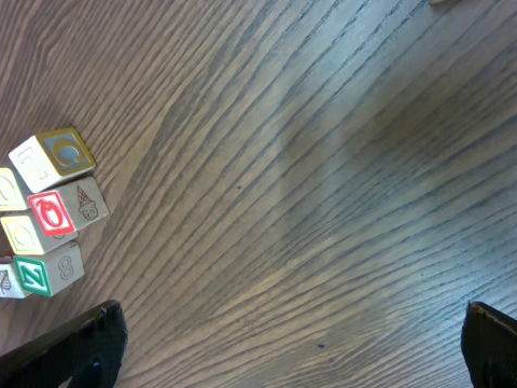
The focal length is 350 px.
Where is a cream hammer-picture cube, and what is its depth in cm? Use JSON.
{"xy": [52, 157], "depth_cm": 21.3}
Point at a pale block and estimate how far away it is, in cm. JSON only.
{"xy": [50, 271], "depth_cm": 25.1}
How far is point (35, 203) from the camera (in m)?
0.226
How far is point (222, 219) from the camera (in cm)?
22.5
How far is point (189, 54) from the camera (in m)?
0.194
